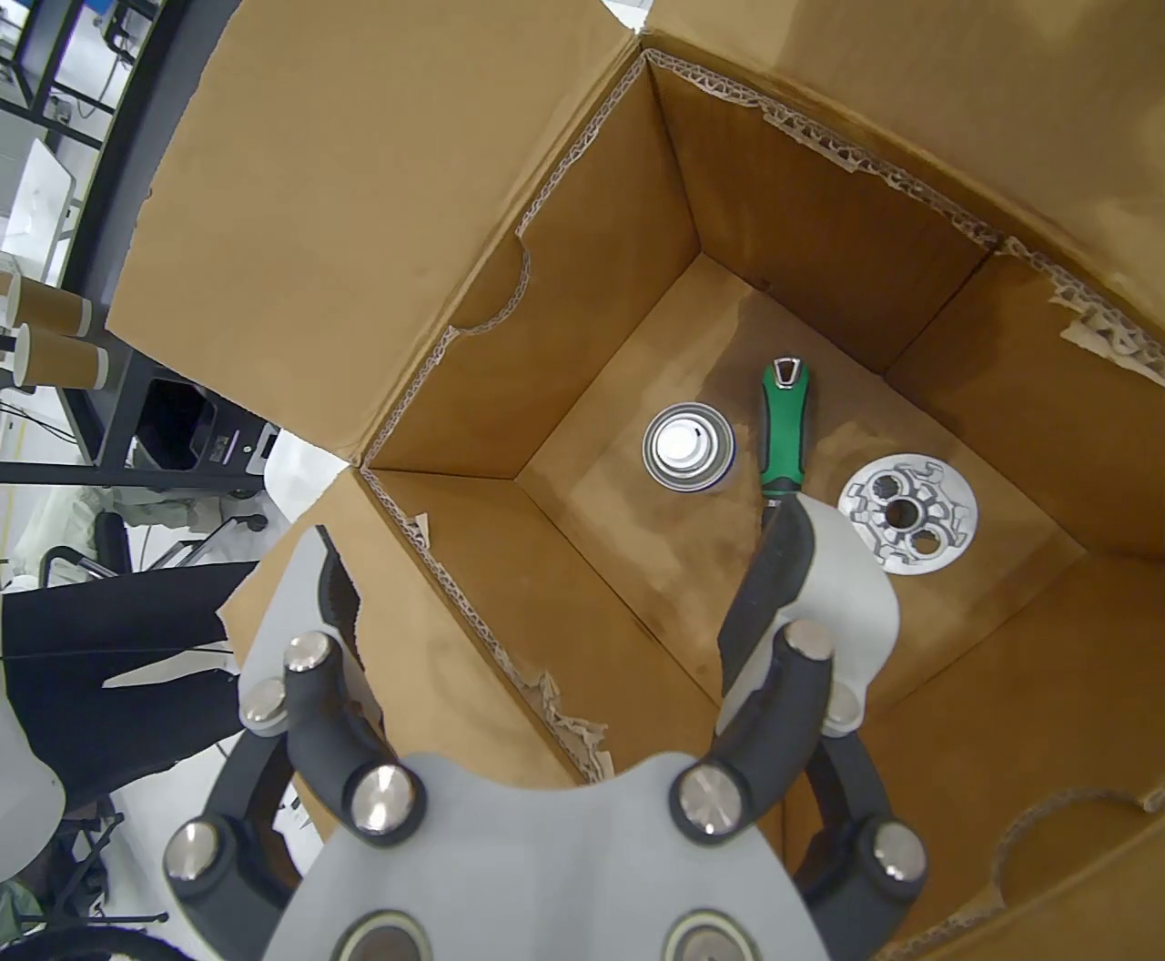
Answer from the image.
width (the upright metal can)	4.4 centimetres.
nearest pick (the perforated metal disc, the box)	The perforated metal disc.
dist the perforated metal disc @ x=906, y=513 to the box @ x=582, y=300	20.2 centimetres.
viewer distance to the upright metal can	19.7 centimetres.
